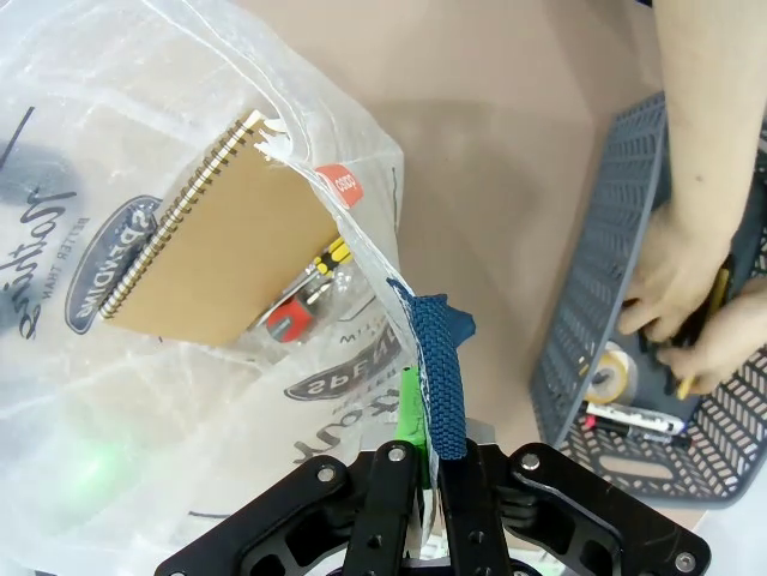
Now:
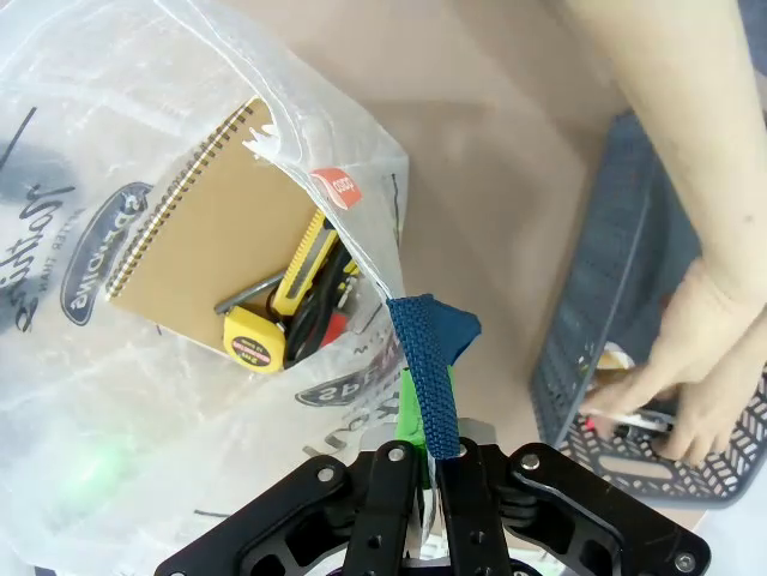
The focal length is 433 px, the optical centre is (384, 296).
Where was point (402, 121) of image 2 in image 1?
[400, 121]
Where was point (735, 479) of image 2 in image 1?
[735, 479]
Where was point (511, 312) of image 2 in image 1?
[510, 312]
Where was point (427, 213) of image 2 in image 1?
[426, 212]
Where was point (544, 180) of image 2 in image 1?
[544, 180]
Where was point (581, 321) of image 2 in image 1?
[582, 321]
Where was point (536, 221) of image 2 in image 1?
[536, 221]
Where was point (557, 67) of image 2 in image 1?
[557, 66]
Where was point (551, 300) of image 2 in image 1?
[551, 300]
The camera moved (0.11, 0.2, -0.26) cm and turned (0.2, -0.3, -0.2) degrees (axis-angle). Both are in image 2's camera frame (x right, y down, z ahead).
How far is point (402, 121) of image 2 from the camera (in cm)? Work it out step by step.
In image 1: (400, 121)
Lens distortion: too large to triangulate
Estimated depth ≈ 34.6 cm
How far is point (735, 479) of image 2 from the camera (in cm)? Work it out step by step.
In image 1: (735, 479)
Lens distortion: too large to triangulate
Estimated depth ≈ 27.3 cm
